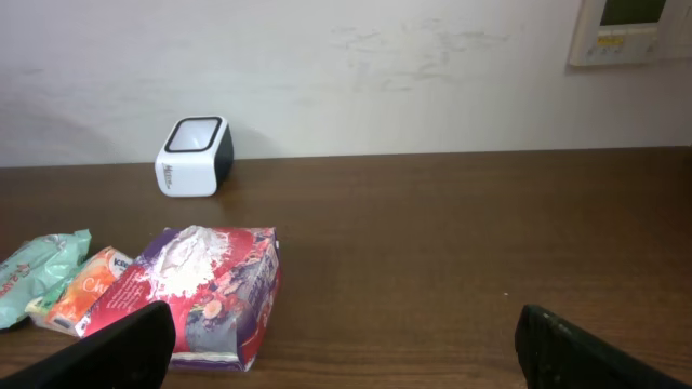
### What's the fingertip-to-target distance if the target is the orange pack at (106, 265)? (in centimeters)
approx. 30.5 cm

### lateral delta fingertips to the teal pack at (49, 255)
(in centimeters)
29.4 cm to the left

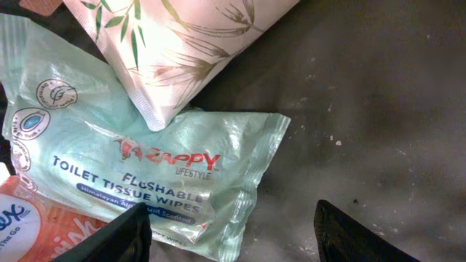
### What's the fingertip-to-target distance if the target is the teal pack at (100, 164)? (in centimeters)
approx. 6.1 cm

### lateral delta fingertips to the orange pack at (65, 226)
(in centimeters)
7.8 cm to the left

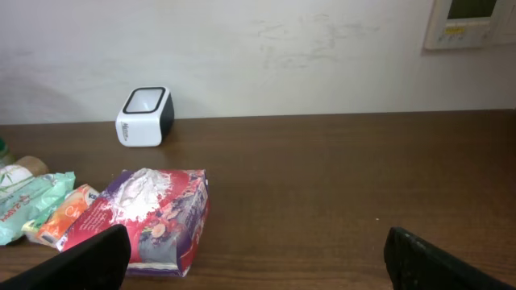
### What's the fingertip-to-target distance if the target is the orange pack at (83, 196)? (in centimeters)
approx. 30.5 cm

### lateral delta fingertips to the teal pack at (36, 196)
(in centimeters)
28.7 cm to the left

